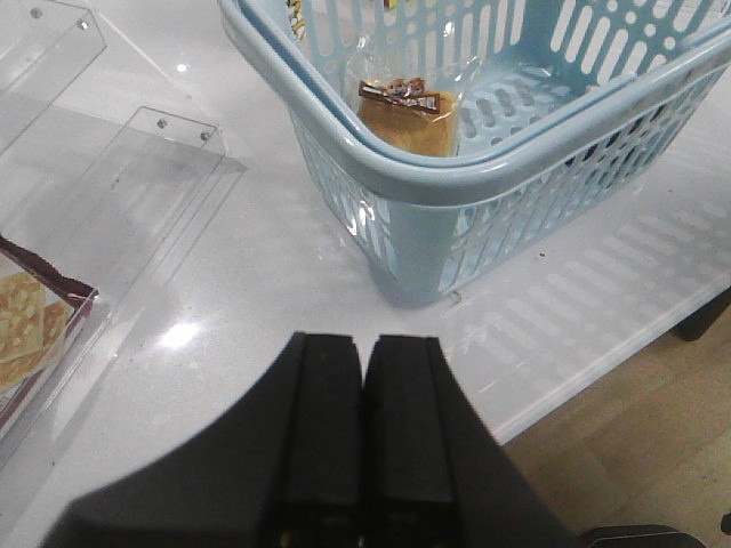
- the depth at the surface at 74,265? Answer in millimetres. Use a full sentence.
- The distance between the lens and the surface at 74,265 is 449 millimetres.
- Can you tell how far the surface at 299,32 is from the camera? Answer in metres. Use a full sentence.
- Along the camera's viewing axis, the surface at 299,32 is 0.391 metres out.
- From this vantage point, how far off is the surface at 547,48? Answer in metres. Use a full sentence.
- The surface at 547,48 lies at roughly 0.522 metres from the camera.
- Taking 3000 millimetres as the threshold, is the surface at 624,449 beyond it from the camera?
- No.
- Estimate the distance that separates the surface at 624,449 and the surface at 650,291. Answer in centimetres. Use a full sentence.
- The distance from the surface at 624,449 to the surface at 650,291 is 80.2 centimetres.
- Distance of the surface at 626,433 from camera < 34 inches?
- No.
